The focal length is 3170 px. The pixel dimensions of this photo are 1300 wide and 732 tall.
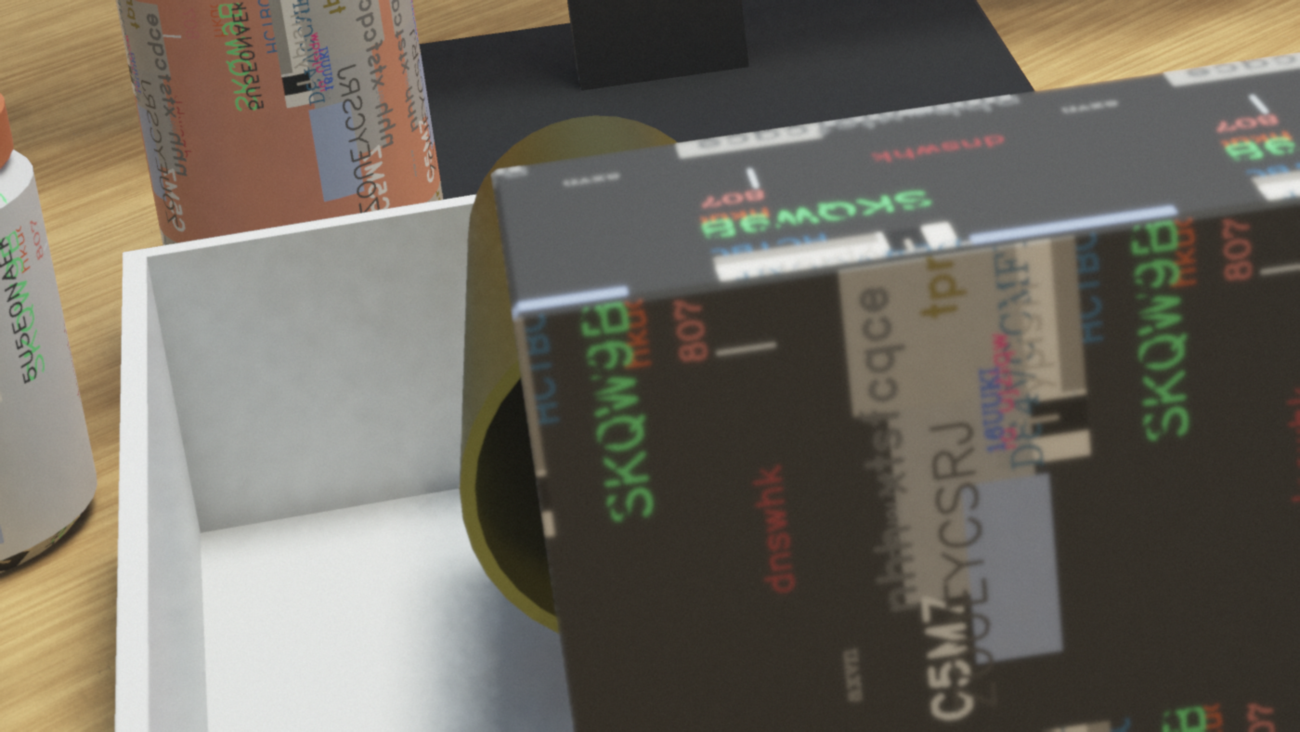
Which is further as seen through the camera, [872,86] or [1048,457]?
[872,86]

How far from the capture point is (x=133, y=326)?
0.70 m

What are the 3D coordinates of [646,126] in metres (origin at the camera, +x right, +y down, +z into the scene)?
(-0.001, -0.053, 0.700)

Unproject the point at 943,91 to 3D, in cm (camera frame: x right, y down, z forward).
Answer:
(9.1, -8.5, 97.9)

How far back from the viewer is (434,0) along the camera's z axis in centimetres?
117.7

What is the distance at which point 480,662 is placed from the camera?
0.69 meters

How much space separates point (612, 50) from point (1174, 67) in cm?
17.9

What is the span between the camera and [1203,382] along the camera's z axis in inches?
14.86

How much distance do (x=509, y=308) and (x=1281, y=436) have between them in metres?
0.26

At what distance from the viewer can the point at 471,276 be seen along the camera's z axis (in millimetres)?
672

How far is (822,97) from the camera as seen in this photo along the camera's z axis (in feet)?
3.24

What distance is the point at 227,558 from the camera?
2.458 feet

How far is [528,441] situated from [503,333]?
62 millimetres

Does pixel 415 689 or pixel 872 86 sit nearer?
pixel 415 689

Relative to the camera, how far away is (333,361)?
75.3cm

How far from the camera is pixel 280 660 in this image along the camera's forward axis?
698mm

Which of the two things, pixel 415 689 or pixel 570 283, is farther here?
pixel 415 689

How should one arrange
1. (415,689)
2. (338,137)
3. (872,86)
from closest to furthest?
(415,689) → (338,137) → (872,86)

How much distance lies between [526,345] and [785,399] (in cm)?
3.2

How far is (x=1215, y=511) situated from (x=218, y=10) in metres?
0.46

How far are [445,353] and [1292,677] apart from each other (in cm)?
38.7

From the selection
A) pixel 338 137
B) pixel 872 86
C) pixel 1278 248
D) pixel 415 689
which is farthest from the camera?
pixel 872 86

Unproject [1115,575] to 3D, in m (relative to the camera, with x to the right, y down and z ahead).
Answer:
(0.057, 0.026, 0.386)
